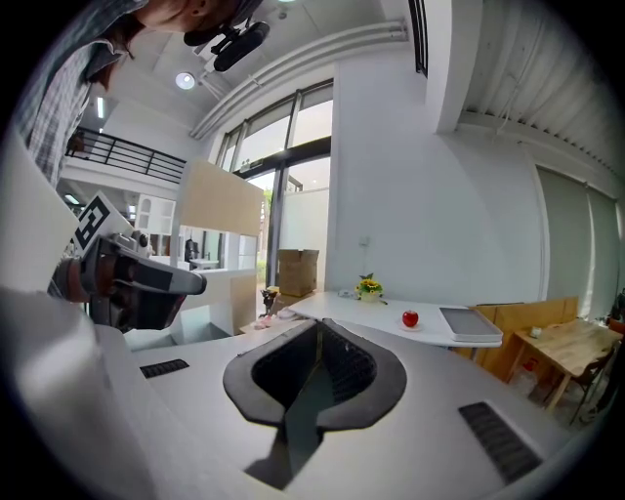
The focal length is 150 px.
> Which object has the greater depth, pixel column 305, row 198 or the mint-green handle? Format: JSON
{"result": null}
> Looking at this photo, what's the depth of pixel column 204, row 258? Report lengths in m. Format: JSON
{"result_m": 3.19}
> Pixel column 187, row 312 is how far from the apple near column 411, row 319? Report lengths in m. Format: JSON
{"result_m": 2.66}
